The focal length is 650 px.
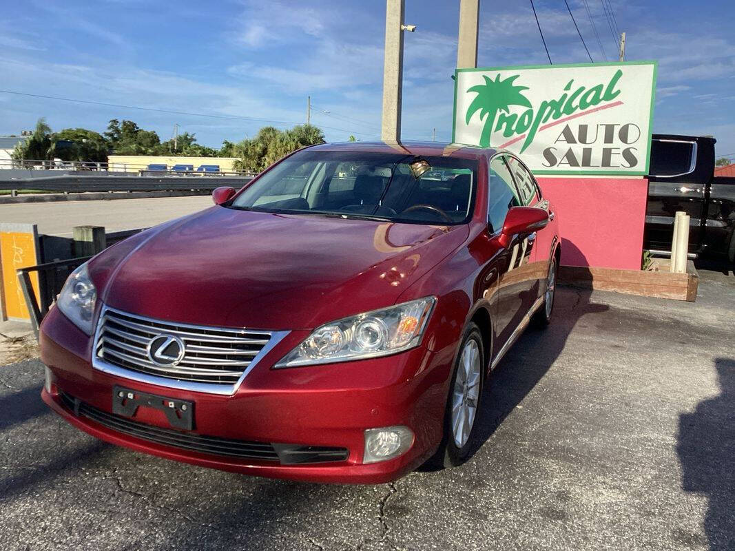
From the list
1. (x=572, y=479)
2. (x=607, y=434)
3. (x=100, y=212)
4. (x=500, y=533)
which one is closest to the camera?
(x=500, y=533)

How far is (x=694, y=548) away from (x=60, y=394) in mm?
2751

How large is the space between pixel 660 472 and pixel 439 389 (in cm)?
139

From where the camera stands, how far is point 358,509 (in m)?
2.79

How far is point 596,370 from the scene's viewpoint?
501 centimetres

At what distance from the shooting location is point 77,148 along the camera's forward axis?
66500 mm

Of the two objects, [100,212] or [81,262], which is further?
[100,212]

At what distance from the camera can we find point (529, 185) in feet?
18.2

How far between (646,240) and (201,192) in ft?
88.2

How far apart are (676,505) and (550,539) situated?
733mm

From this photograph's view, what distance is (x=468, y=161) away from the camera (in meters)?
4.27

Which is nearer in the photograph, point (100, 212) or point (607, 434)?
point (607, 434)

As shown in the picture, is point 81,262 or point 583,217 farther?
point 583,217

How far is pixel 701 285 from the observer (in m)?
9.28

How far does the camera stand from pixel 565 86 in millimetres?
8688

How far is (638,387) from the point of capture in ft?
15.2

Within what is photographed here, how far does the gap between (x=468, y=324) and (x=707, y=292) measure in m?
7.03

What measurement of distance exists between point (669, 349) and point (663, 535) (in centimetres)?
339

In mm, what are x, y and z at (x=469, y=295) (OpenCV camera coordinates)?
(481, 96, 3068)

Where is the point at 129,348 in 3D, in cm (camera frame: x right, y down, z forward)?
(-96, 29, 262)

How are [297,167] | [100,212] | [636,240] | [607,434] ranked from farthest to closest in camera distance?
[100,212], [636,240], [297,167], [607,434]

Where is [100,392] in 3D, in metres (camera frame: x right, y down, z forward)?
(-1.09, 0.47, 2.64)

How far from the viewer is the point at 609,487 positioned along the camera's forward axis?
10.1 feet
